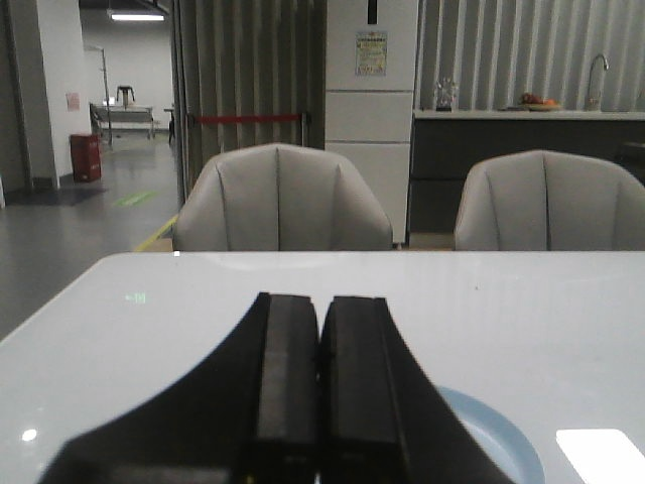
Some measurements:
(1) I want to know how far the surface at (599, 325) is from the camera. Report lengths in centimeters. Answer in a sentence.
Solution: The range from the camera to the surface at (599, 325) is 63.7 cm.
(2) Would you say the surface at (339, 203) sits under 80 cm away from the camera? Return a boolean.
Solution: False
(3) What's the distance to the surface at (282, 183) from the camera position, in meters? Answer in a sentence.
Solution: The camera is separated from the surface at (282, 183) by 1.200 m.
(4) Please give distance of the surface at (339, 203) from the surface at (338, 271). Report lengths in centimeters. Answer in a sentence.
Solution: The estimated distance from the surface at (338, 271) to the surface at (339, 203) is 36.9 cm.
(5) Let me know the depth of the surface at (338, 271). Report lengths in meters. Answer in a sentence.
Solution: The distance from the camera to the surface at (338, 271) is 0.819 m.
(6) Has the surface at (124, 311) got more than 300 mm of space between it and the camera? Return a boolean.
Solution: True
